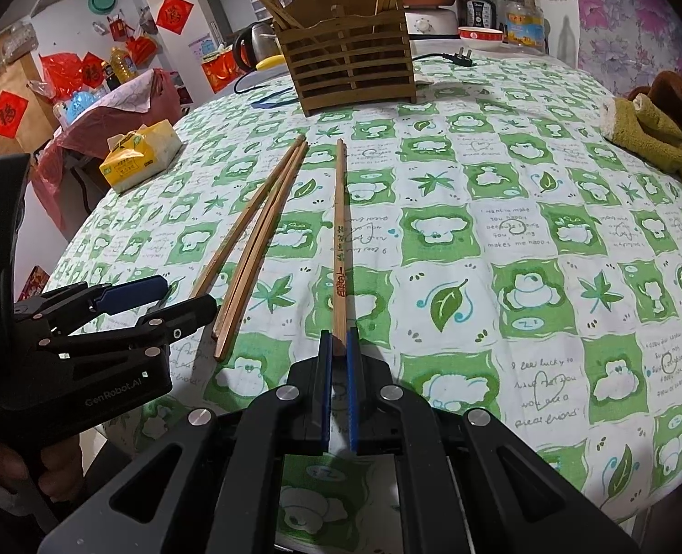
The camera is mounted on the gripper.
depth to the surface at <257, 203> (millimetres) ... 213
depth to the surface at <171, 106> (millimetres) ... 1448
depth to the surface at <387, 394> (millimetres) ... 79
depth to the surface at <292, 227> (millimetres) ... 187
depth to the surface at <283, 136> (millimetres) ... 281
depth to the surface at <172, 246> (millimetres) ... 212
